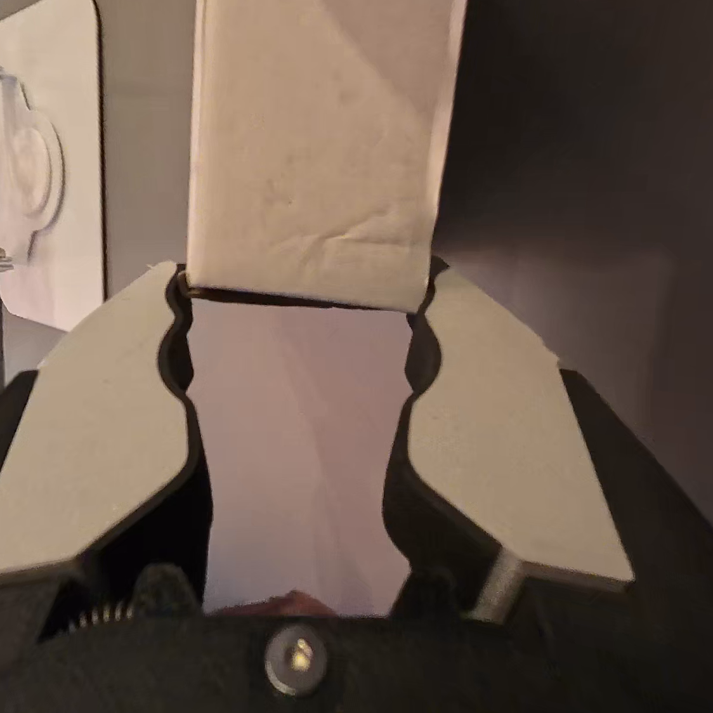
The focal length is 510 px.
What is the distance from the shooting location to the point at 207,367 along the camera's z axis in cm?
27.8

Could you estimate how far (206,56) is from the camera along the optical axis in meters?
0.09

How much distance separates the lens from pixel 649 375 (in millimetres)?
167

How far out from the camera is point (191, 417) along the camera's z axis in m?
0.08

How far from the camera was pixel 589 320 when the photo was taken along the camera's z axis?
173 millimetres

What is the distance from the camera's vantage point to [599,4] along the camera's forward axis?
152mm

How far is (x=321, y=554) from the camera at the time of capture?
255 mm

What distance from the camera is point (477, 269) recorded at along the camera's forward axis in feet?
0.62

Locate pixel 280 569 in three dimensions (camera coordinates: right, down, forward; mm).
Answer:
(-42, 107, 273)

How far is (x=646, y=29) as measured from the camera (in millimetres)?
148

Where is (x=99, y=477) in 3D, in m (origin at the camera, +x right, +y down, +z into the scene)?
(-0.036, 0.016, 0.069)

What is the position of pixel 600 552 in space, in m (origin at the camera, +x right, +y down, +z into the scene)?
(0.029, 0.023, 0.069)
